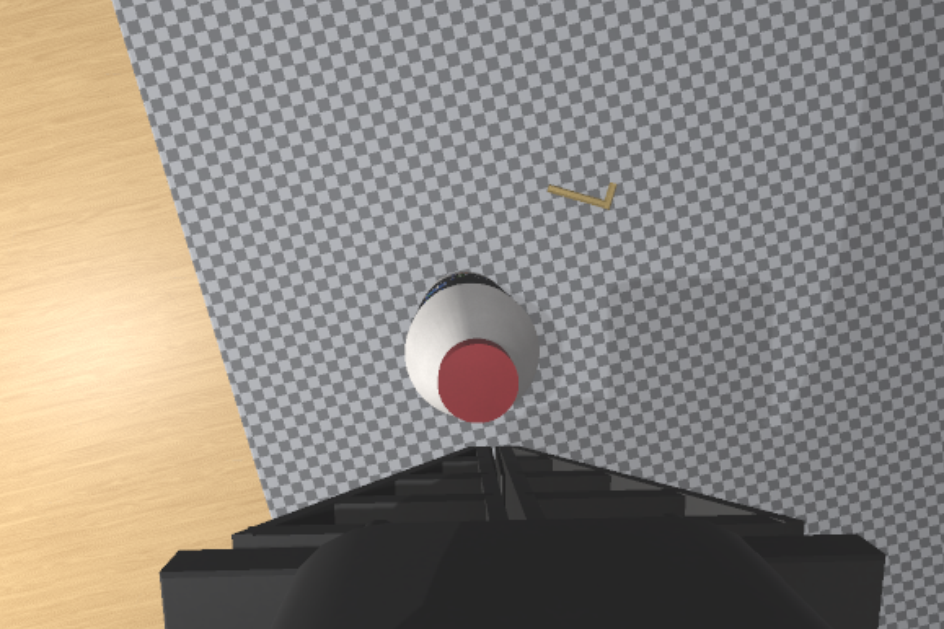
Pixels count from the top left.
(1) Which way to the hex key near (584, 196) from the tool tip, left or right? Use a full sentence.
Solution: Relative to the end effector, the hex key near (584, 196) falls on the right.
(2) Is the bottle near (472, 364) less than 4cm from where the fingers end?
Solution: No.
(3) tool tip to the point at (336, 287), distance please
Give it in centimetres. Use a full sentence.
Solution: The point at (336, 287) sits 30.4cm from the gripper's fingertips.
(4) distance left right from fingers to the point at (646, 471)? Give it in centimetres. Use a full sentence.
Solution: I need to move sideways to line up with the point at (646, 471), and the move is 13.4cm to the right.
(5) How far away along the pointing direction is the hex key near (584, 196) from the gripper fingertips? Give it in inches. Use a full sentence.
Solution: Counting only the direction the gripper points, the hex key near (584, 196) is ahead of the jaw tips by 11.2in.
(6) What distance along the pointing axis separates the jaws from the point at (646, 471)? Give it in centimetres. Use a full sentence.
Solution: The point at (646, 471) lies ahead of the gripper tips, along the gripper axis, by 29.1cm.
